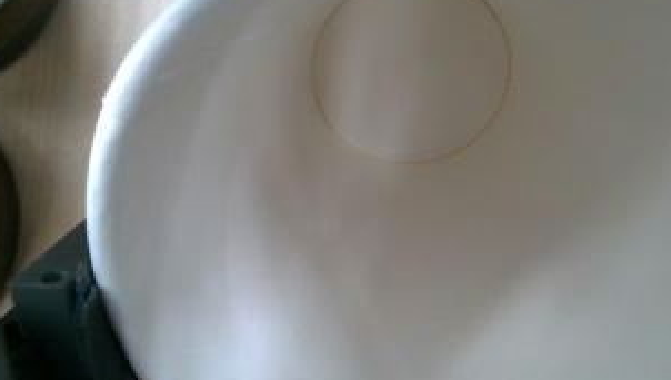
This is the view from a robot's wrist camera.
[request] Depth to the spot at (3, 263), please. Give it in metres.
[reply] about 0.165 metres
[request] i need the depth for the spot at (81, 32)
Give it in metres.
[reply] about 0.181 metres
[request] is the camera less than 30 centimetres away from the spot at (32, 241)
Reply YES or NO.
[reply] YES
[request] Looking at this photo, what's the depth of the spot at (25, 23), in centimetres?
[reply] about 17.0 centimetres
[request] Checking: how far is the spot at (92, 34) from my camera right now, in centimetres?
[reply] about 18.1 centimetres
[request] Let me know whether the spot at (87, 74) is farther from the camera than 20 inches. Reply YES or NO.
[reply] NO
